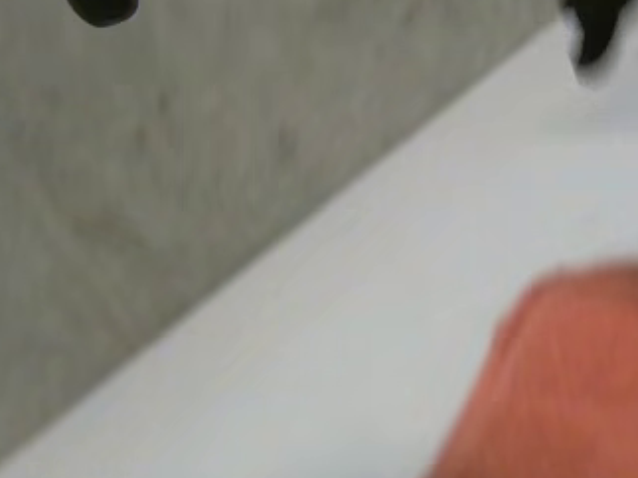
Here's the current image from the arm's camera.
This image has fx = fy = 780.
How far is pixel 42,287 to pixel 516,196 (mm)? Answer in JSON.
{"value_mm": 382}

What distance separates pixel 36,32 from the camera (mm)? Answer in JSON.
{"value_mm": 633}

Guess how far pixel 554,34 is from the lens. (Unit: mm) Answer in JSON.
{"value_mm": 861}

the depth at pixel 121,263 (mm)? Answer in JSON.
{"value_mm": 680}

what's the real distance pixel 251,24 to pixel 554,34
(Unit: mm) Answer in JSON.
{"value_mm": 363}

